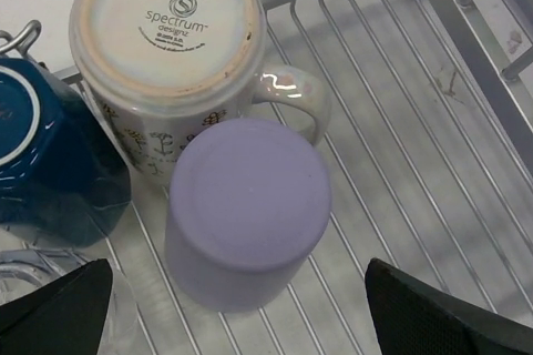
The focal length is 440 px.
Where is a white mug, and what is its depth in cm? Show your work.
Pixel: (168, 21)
Endpoints: (103, 113), (265, 21)
Size in pixels = √((265 - 103)² + (113 - 21)²) = 186 px
Physical size ≈ 8.2 cm
Depth = focal length × physical size / size in pixels = 440 × 8.2 / 186 = 19.4 cm
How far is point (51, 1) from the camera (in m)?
0.364
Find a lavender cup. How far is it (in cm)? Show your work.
Pixel: (249, 188)
Endpoints: (169, 209), (327, 223)
Size in pixels = √((327 - 169)² + (223 - 209)²) = 159 px
Physical size ≈ 5.7 cm
Depth = focal length × physical size / size in pixels = 440 × 5.7 / 159 = 15.8 cm
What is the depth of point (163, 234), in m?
0.327
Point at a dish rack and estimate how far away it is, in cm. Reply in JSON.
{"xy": [451, 189], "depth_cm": 34.9}
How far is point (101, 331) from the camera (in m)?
0.139
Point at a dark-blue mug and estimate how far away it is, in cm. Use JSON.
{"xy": [13, 149], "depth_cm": 17.3}
